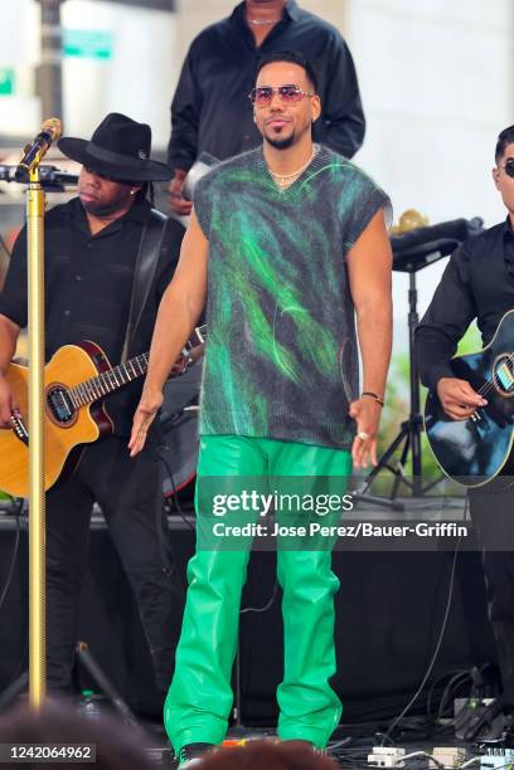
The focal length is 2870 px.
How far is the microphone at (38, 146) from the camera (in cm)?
798.6
